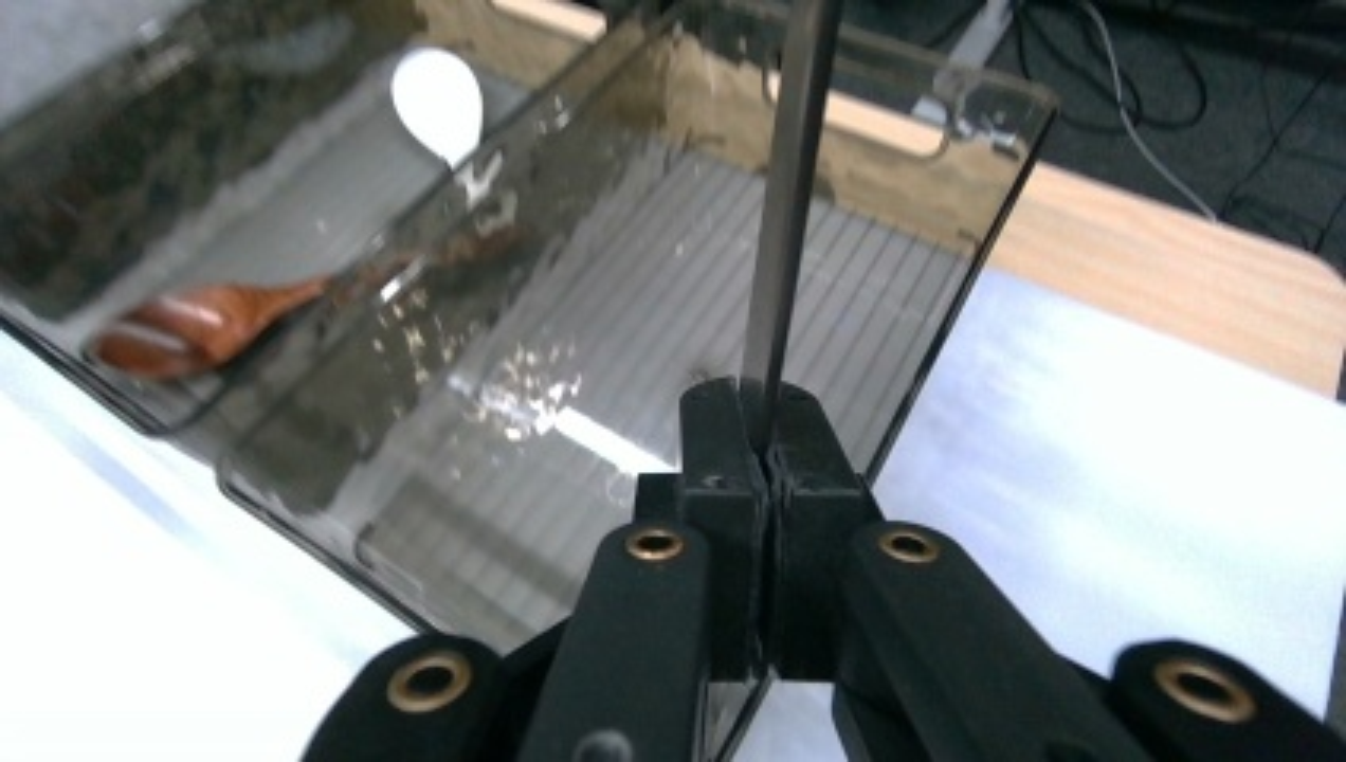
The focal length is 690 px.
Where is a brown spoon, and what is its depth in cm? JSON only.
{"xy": [195, 325], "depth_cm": 28.1}
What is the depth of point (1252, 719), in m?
0.051
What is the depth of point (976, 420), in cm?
26.1
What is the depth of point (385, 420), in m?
0.255
